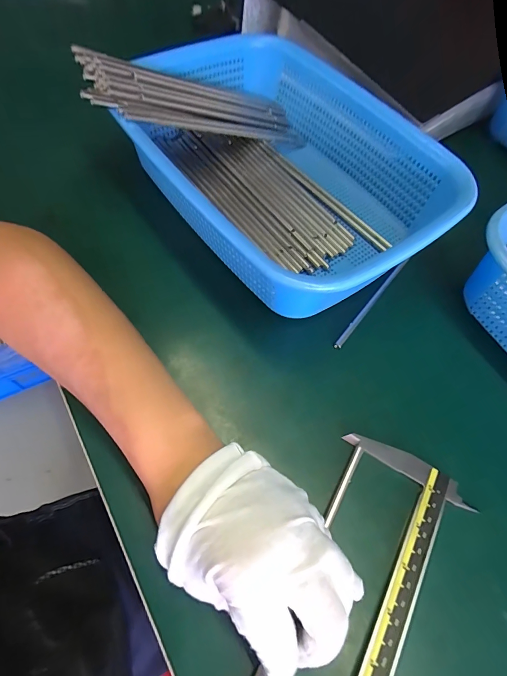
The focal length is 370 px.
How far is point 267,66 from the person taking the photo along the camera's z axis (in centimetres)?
37.9

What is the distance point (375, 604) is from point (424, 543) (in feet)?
0.15

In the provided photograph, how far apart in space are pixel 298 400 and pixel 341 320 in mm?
77

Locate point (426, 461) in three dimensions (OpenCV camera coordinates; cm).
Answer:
(11.9, 8.4, 25.4)

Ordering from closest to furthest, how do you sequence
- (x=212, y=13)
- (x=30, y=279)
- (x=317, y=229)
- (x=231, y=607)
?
1. (x=231, y=607)
2. (x=30, y=279)
3. (x=317, y=229)
4. (x=212, y=13)

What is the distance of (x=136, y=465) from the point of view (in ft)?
0.66

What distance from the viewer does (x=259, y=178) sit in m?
0.38

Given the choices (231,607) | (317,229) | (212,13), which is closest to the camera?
(231,607)

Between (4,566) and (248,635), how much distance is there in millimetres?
263

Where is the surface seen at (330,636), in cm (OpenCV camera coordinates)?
(3.7, 14.3, 17.7)

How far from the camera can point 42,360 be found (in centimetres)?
22.3

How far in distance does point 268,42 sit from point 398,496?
414 mm

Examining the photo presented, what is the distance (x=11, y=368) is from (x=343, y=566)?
33.46 inches

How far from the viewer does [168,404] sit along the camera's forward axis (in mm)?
216

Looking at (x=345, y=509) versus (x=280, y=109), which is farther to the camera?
(x=280, y=109)

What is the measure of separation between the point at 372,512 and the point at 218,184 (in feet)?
0.99

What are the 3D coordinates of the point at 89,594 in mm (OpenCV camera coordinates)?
(-139, 218, 315)

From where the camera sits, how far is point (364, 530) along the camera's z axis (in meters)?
0.23

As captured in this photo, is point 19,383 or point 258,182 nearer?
point 258,182

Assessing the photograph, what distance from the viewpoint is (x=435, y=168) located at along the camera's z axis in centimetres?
31.0

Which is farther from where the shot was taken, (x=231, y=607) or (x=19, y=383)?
(x=19, y=383)

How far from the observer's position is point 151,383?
0.22 metres

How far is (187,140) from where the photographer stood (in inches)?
14.77
